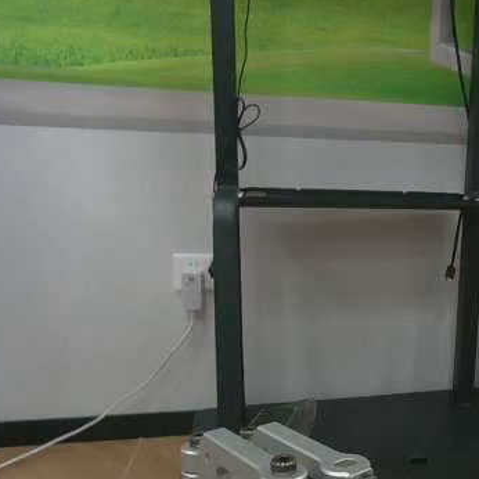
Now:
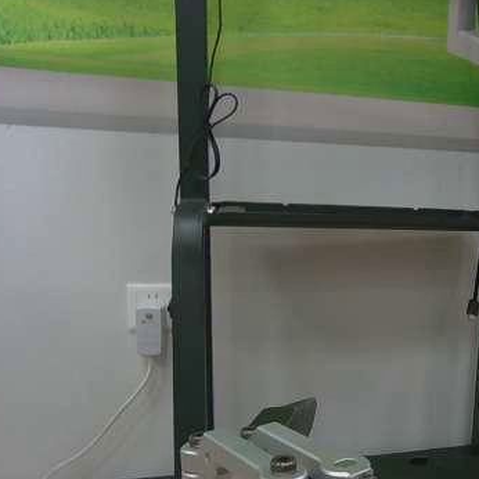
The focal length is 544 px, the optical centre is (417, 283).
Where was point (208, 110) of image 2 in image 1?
[237, 117]
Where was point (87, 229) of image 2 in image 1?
[142, 210]
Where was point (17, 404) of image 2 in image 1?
[90, 349]
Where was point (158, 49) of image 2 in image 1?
[196, 65]
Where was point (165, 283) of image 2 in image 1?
[205, 253]
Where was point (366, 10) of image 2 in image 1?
[361, 29]
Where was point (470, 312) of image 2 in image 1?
[447, 275]
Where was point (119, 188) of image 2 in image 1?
[167, 177]
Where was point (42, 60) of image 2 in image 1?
[107, 77]
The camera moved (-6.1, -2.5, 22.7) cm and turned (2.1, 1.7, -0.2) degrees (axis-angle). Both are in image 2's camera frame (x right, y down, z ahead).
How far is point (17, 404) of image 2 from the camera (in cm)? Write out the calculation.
Match in image 1: (90, 349)
Lens distortion: too large to triangulate
Depth ~ 92.9 cm
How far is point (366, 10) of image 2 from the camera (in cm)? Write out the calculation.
Match in image 1: (361, 29)
Lens distortion: small
Without the rotation = (361, 29) rotated by (-2.1, -1.7, 0.2) degrees = (347, 52)
Disparity in y = 52 - 10 = 42 px
Pixels from centre = 52 - 283 = -231 px
Depth = (focal length * move down - pixels from centre * move ahead) / disparity = (544 * (-2.5) - (-231) * 22.7) / 42 = (-1360 - (-5243.7)) / 42 = 3883.7 / 42 = 92.5 cm
